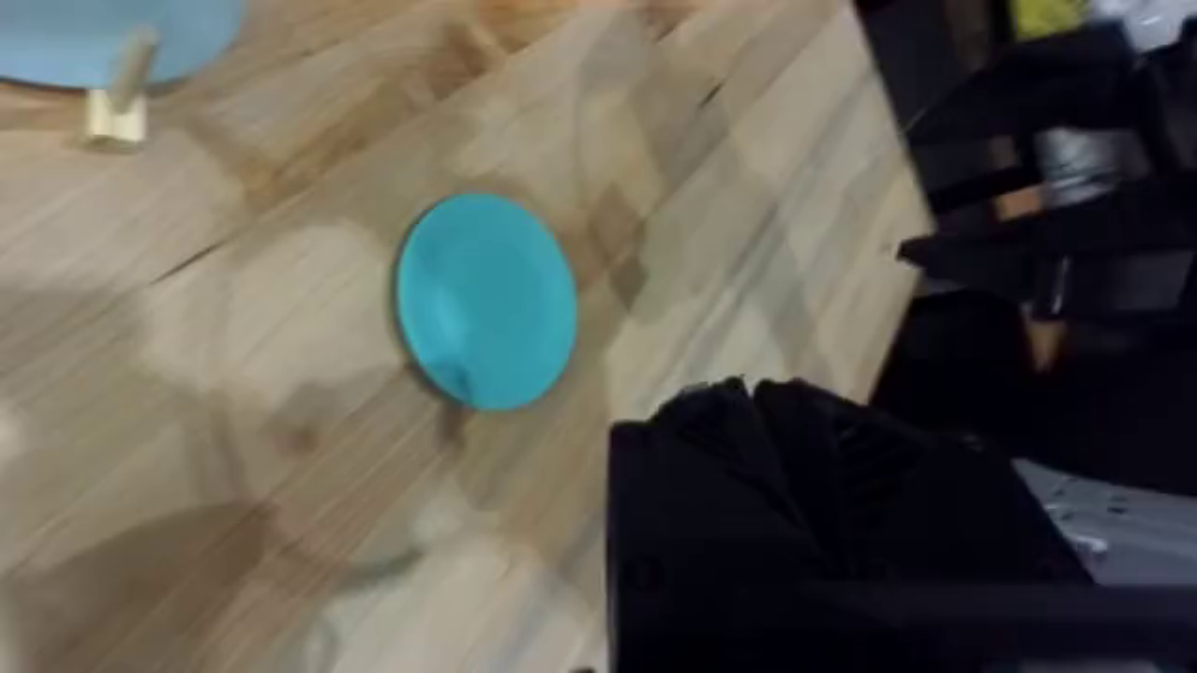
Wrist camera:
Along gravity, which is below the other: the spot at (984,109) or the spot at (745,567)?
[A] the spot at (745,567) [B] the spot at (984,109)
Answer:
B
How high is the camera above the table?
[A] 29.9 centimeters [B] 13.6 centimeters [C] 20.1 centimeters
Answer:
A
